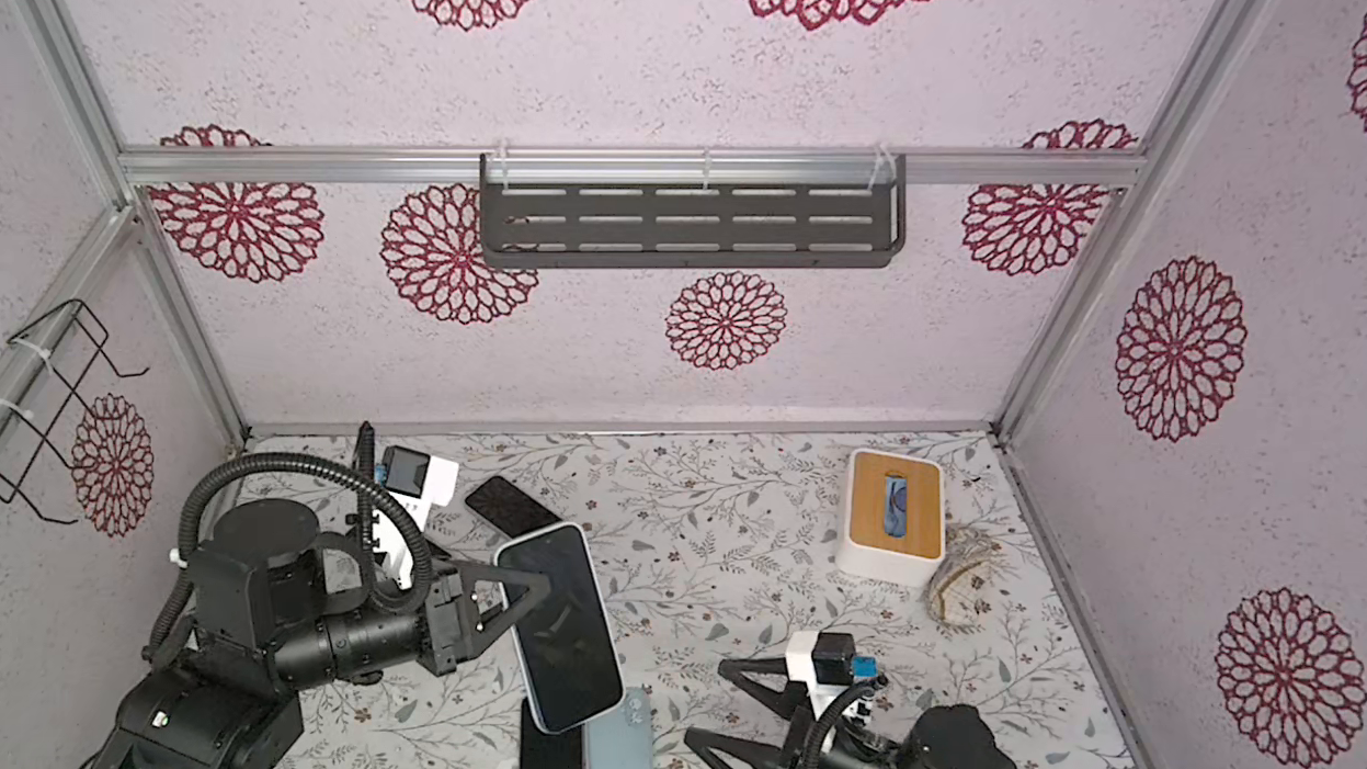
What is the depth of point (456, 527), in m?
1.118
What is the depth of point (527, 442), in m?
1.232
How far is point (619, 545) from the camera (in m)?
1.110
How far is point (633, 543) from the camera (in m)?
1.107
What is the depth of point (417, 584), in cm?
51.1
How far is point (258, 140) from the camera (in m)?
0.931
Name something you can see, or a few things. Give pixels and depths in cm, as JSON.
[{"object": "white wooden-top tissue box", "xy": [896, 504], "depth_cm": 110.5}]
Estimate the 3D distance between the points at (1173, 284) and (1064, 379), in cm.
22.9
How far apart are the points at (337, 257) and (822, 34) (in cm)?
62.5
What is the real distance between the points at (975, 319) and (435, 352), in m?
0.761
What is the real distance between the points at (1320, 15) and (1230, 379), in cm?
33.6
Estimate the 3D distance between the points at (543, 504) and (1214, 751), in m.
0.833
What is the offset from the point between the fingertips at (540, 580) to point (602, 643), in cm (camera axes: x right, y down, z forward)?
4.5, 5.0, 2.9
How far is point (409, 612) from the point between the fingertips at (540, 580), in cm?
10.7
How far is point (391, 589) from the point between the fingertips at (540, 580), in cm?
11.3
